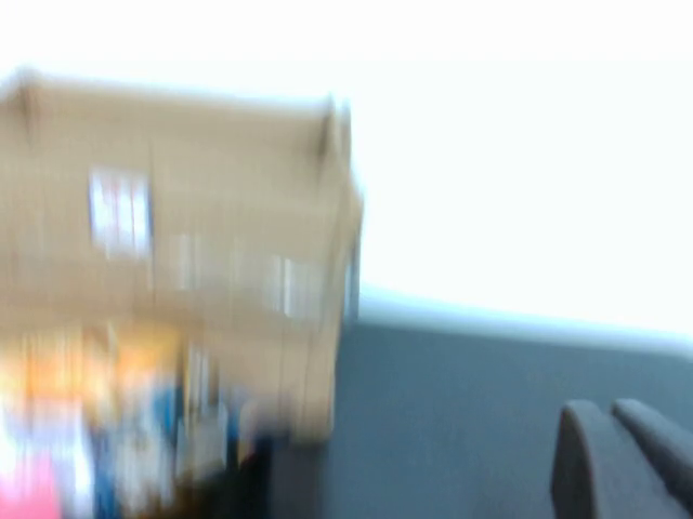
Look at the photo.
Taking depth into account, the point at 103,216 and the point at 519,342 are 40.5 cm apart.
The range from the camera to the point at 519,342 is 64.3 cm.
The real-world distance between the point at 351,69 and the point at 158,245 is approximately 24.3 cm.
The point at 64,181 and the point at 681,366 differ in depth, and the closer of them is the point at 64,181.
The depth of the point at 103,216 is 42.8 cm.
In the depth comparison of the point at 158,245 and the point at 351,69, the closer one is the point at 158,245.
